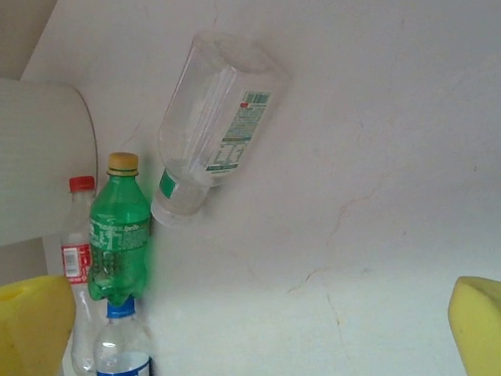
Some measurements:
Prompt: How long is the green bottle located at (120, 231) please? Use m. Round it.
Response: 0.17 metres

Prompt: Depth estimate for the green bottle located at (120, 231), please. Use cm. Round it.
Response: 41 centimetres

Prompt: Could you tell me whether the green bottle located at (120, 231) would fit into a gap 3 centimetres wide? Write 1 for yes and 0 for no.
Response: 0

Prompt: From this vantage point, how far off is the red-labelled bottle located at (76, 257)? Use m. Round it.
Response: 0.46 metres

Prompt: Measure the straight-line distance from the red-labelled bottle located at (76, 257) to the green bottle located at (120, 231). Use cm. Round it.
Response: 10 centimetres

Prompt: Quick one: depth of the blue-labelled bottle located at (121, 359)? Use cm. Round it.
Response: 42 centimetres

